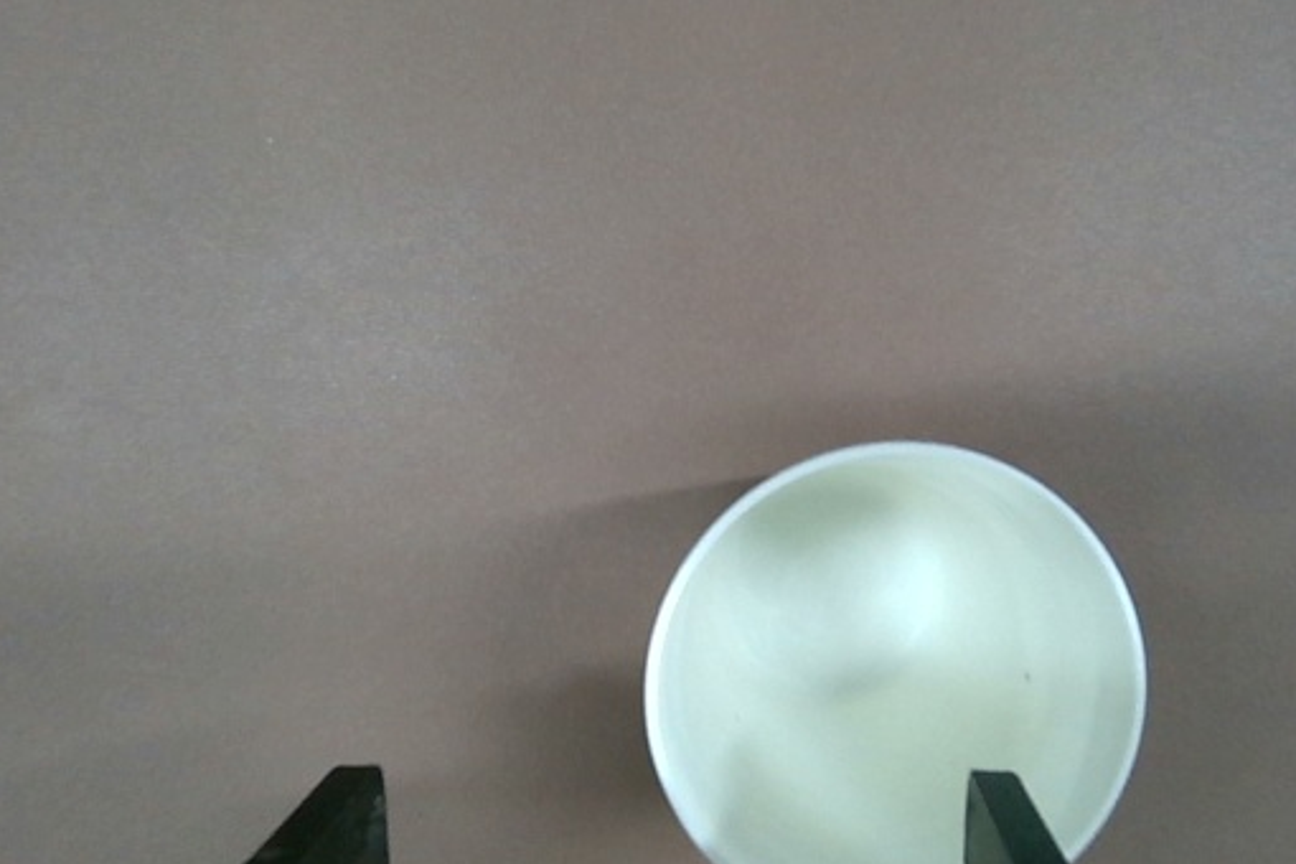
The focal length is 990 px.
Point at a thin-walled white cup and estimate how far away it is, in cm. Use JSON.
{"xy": [900, 618], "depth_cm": 23.0}
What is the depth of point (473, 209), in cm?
22.4
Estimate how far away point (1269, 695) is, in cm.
23.9
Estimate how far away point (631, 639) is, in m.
0.232
